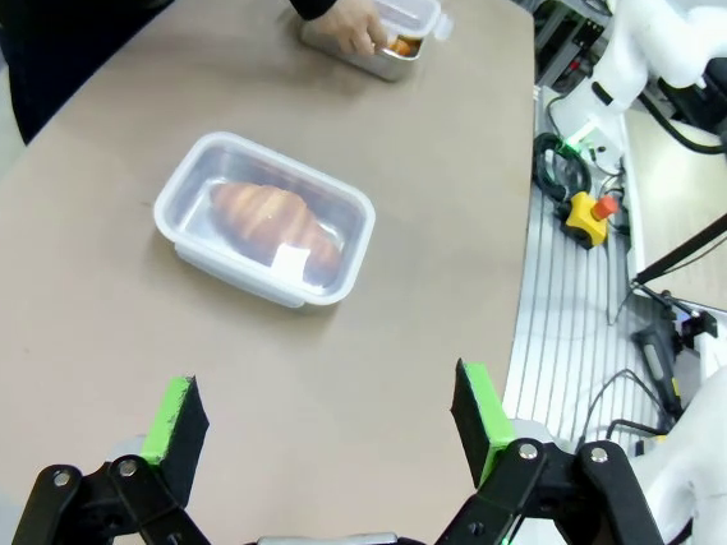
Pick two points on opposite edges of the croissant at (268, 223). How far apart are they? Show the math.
True span ≈ 14.4 cm
Edges: (211, 199), (340, 254)
Apparent span = sqrt((340 - 211)^2 + (254 - 199)^2) = 140 px
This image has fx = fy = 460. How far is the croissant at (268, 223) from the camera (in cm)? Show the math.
Distance from the camera = focal length * true span / apparent span = 460 * 14.4 / 140 = 47.3 cm
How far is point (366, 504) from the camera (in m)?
0.375
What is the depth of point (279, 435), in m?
0.387
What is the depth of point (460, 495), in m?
0.397
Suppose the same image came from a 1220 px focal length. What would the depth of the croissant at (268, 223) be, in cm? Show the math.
Distance from the camera = focal length * true span / apparent span = 1220 * 14.4 / 140 = 125.5 cm
